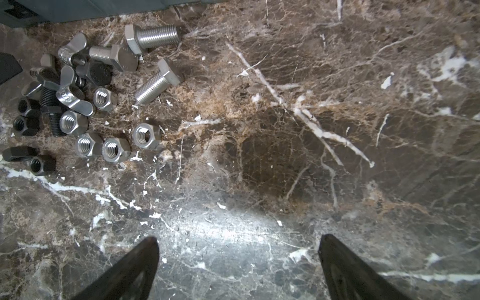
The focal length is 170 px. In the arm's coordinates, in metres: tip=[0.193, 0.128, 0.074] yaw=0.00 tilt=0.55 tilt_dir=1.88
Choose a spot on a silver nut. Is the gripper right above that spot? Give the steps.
Silver nut: at (115, 149)
Spot straight below the gripper: (253, 209)
Offset right in the image ≈ -0.155 m
Offset up in the image ≈ 0.055 m
Image right, in the arm's axes = (cos(yaw), sin(yaw)) = (cos(0.00), sin(0.00)) = (1.000, 0.000)
Image up, in the arm's axes = (-sin(yaw), cos(yaw)) = (0.000, 1.000)
Move = offset right * image right + offset up * image up = -0.155 * (1.000, 0.000) + 0.055 * (0.000, 1.000) = (-0.155, 0.055) m
Target = tip + move = (0.193, 0.128) + (-0.155, 0.055) = (0.038, 0.183) m
Length of the move = sqrt((-0.155)^2 + 0.055^2) = 0.164 m
Lined up (within 0.02 m)? 0.164 >= 0.02, so no
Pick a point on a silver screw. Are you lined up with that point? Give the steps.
Silver screw: at (142, 39)
Spot straight below the gripper: (253, 209)
Offset right in the image ≈ -0.109 m
Offset up in the image ≈ 0.156 m
Image right, in the arm's axes = (cos(yaw), sin(yaw)) = (cos(0.00), sin(0.00)) = (1.000, 0.000)
Image up, in the arm's axes = (-sin(yaw), cos(yaw)) = (0.000, 1.000)
Move = offset right * image right + offset up * image up = -0.109 * (1.000, 0.000) + 0.156 * (0.000, 1.000) = (-0.109, 0.156) m
Target = tip + move = (0.193, 0.128) + (-0.109, 0.156) = (0.084, 0.284) m
Length of the move = sqrt((-0.109)^2 + 0.156^2) = 0.190 m
Lined up (within 0.02 m)? 0.190 >= 0.02, so no
